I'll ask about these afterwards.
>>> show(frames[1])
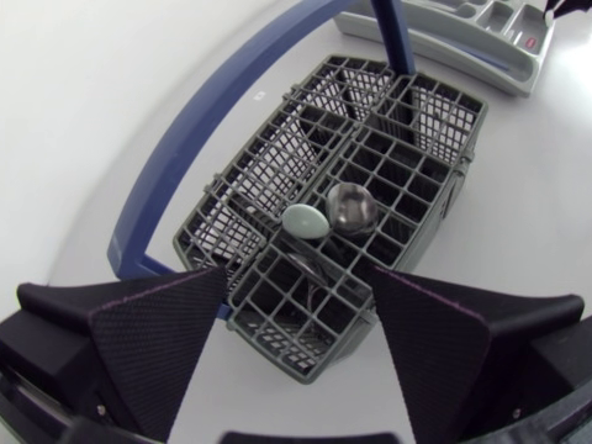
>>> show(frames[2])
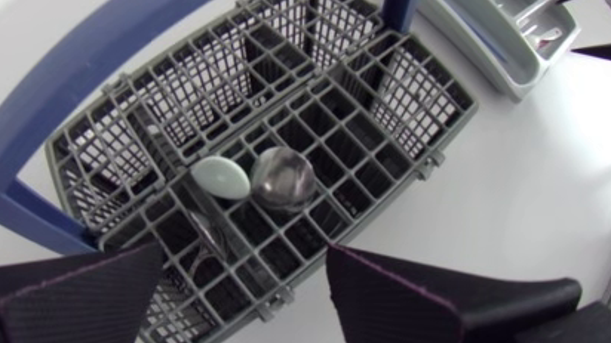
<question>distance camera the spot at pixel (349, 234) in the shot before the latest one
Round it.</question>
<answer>15 cm</answer>
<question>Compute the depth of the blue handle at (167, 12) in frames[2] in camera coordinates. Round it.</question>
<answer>7 cm</answer>
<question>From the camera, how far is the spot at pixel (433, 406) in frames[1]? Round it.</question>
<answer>5 cm</answer>
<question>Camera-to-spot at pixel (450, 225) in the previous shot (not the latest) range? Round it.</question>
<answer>24 cm</answer>
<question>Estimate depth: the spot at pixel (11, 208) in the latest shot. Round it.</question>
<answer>7 cm</answer>
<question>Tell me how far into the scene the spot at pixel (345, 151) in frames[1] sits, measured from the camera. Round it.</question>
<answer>18 cm</answer>
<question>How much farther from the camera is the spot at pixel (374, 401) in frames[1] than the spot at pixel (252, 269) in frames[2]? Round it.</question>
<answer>7 cm</answer>
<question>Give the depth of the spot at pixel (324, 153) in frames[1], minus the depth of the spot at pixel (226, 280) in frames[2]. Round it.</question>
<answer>4 cm</answer>
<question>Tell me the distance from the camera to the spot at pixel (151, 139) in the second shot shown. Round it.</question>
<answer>16 cm</answer>
